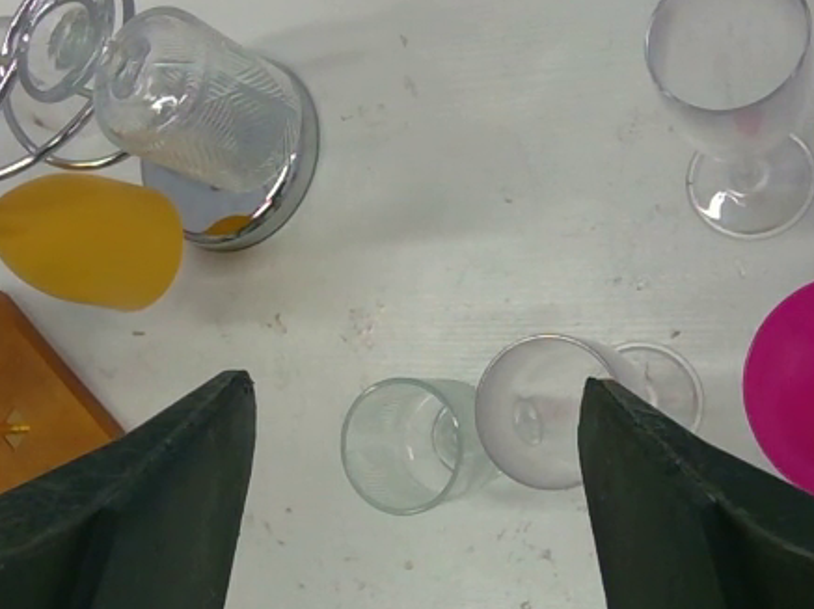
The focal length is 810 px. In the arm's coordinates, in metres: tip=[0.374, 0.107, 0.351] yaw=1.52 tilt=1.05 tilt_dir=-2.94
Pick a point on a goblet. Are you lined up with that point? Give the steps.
Goblet: pixel (729, 21)
Going straight down, the gripper lands at: (661, 388)
Offset right in the picture ≈ 0.053 m
Offset up in the picture ≈ 0.121 m
Picture right, in the arm's axes = (cos(yaw), sin(yaw)) = (cos(1.52), sin(1.52)) = (0.051, 0.999)
Picture up, in the arm's axes = (-sin(yaw), cos(yaw)) = (-0.999, 0.051)
Move = offset right × picture right + offset up × picture up = 0.053 × (0.051, 0.999) + 0.121 × (-0.999, 0.051) = (-0.118, 0.059) m
New position = tip + move = (0.374, 0.107) + (-0.118, 0.059) = (0.256, 0.166) m
Length of the move = √((-0.118)² + 0.059²) = 0.132 m
Lined up (within 0.02 m)? 0.132 ≥ 0.02, so no
